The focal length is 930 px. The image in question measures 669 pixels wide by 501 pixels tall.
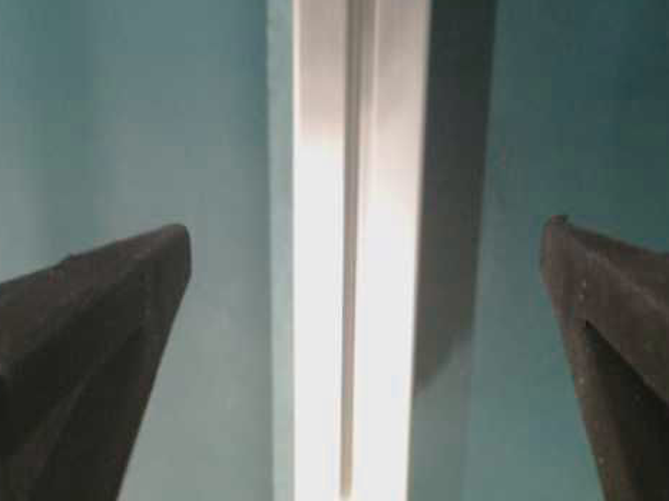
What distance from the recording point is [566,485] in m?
0.30

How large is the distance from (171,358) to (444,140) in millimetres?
108

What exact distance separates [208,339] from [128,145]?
65 millimetres

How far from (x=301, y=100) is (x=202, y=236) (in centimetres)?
8.2

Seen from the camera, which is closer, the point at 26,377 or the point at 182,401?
the point at 26,377

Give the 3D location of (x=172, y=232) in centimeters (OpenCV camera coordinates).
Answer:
(-2.6, -0.3, 14.8)

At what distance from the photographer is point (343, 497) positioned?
0.803 ft

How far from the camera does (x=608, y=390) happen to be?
0.435 feet

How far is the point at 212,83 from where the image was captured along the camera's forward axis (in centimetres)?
25.4

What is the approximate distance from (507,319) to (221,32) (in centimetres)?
11.8

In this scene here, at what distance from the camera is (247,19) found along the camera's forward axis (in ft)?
0.81

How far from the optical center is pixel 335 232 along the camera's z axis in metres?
0.21

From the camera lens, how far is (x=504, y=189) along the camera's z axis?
264 millimetres

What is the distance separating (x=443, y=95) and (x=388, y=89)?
5.2 cm

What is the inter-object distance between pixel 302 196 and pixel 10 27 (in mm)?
103

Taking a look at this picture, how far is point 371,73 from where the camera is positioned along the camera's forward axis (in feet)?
0.67

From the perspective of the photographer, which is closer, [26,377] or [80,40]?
[26,377]

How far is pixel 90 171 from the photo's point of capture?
0.27 meters

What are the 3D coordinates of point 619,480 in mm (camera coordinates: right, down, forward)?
(38, 31, 126)

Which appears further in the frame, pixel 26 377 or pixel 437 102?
pixel 437 102

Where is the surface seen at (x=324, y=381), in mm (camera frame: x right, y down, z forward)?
(-2, 32, 227)
